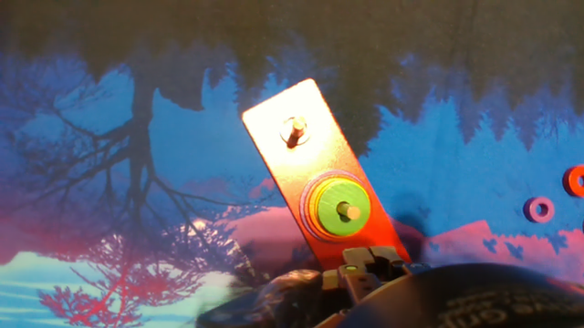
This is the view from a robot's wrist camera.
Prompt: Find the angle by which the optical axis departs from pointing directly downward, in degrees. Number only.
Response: 3

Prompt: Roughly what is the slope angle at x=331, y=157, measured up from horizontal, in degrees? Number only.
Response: 6

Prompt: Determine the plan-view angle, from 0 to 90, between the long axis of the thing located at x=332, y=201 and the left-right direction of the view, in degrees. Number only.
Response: 62

